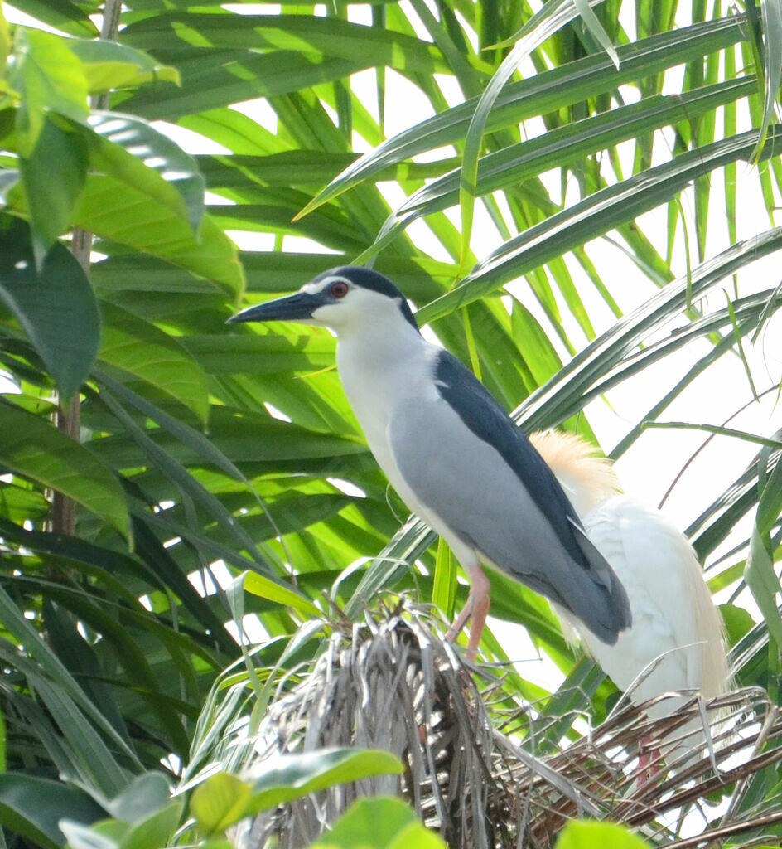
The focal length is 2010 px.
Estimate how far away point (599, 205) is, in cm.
157.0
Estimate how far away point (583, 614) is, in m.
1.855
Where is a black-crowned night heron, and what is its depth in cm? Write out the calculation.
Location: (453, 453)
Endpoints: (314, 279), (612, 642)
Size in the image = √((612 − 314)² + (642 − 279)²) = 470 px
Physical size ≈ 45.0 cm
Depth = focal length × physical size / size in the image = 2010 × 45.0 / 470 = 192.4 cm
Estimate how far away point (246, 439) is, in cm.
177.9
